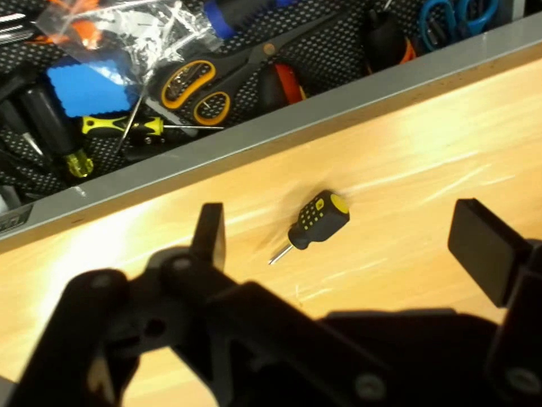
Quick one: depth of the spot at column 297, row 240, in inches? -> 17.6 inches
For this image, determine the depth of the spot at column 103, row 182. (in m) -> 0.439 metres
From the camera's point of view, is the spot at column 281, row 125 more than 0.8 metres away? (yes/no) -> No
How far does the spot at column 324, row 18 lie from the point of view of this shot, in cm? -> 46.8 centimetres
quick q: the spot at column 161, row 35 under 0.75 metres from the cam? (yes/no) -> Yes
